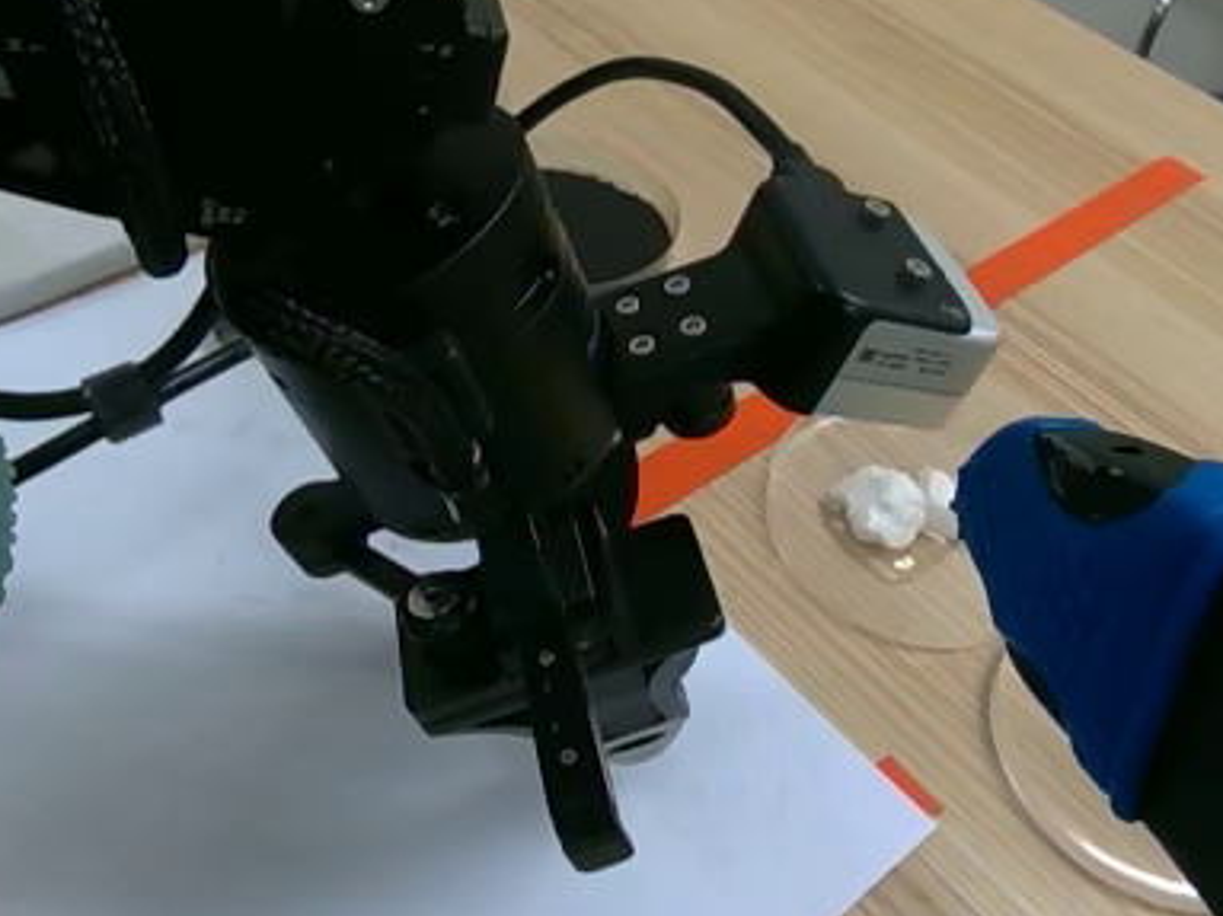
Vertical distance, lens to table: 11.6 in.
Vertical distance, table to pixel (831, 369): 5.5 in.
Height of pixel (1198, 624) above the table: 8.9 in.
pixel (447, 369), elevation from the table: 6.1 in.
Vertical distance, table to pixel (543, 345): 5.9 in.
